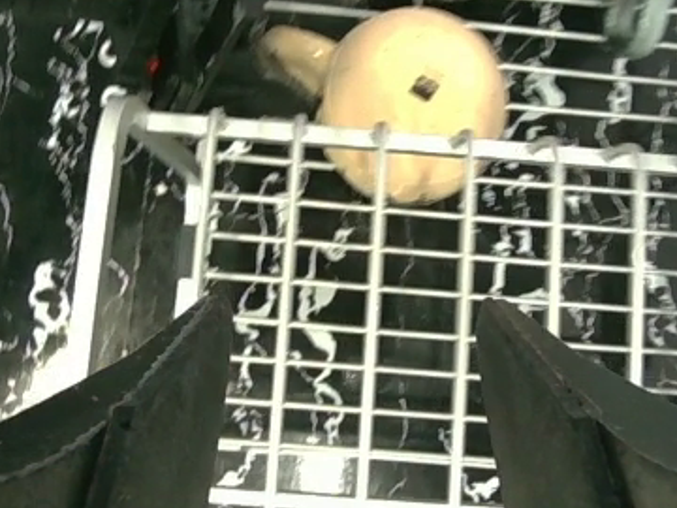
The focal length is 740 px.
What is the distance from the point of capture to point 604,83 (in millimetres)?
488

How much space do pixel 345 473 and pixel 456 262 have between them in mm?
151

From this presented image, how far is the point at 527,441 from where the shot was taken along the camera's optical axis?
10.8 cm

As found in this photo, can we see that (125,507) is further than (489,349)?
No

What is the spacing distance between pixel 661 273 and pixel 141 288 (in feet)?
1.111

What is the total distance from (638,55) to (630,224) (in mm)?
123

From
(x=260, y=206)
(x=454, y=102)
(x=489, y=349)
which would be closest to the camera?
(x=489, y=349)

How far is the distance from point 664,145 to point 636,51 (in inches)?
4.28

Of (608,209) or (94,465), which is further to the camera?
(608,209)

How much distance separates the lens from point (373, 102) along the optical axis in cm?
35.2

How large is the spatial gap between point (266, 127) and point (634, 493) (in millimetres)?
258

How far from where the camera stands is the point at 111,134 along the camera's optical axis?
28.8cm

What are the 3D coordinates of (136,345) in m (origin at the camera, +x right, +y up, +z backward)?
(-0.127, -0.057, -0.472)

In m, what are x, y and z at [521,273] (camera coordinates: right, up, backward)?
(0.120, -0.013, -0.480)

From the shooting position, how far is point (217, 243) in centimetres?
47.6

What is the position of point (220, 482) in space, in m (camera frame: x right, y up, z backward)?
(-0.073, -0.142, -0.469)

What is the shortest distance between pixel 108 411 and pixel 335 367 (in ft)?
1.272

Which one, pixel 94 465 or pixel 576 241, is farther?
pixel 576 241

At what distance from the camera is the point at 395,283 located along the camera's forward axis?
478mm

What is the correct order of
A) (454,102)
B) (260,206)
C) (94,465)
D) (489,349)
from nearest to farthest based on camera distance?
(94,465), (489,349), (454,102), (260,206)

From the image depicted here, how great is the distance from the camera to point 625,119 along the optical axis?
0.485 meters

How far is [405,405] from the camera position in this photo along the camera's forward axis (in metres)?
0.474

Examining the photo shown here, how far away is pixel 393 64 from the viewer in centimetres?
35.1
